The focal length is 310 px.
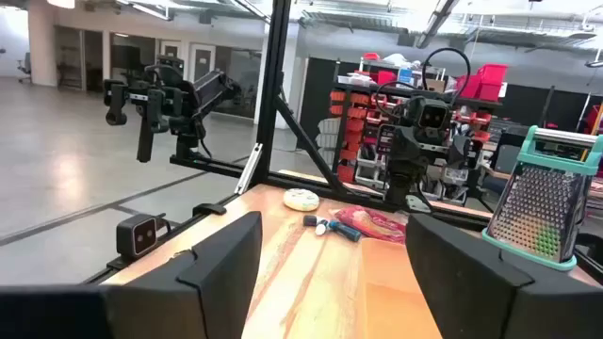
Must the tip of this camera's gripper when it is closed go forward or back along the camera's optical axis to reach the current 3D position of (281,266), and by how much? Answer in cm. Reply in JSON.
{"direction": "forward", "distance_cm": 34.4}

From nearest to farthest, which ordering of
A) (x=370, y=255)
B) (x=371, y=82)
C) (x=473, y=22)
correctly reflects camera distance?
(x=370, y=255)
(x=371, y=82)
(x=473, y=22)

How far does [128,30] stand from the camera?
16.838ft

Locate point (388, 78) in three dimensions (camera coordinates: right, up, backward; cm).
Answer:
(69.0, 74.6, -246.2)

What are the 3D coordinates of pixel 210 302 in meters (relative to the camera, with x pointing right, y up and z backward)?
(-0.019, -0.028, -0.063)

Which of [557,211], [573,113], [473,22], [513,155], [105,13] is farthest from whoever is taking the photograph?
[105,13]

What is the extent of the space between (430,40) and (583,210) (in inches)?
196.06

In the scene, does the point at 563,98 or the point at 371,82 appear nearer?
the point at 371,82

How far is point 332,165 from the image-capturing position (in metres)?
2.900

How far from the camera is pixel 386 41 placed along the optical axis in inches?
193.35

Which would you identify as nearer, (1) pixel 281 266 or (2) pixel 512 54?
(1) pixel 281 266

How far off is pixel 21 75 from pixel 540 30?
8143 millimetres

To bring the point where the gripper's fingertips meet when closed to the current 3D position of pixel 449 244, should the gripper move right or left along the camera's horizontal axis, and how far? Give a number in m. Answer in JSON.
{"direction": "right", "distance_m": 0.027}

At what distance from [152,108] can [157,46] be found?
541.8cm

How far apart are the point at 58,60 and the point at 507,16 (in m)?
7.072

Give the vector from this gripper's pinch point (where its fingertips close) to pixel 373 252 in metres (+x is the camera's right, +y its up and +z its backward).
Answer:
(0.089, -0.099, -0.325)

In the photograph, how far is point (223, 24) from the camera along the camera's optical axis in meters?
5.136

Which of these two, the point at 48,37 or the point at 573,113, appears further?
the point at 48,37

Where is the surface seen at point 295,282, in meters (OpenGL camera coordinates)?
(-0.011, -0.154, -0.420)

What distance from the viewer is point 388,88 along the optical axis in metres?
2.293

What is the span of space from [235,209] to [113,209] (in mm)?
2189

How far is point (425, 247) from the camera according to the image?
0.091 meters

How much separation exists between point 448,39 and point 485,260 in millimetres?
5552

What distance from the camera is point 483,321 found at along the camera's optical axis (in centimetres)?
6.6

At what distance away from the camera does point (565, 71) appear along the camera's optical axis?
429.6cm

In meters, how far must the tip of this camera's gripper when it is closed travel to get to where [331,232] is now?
0.499

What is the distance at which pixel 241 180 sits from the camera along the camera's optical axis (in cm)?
74.5
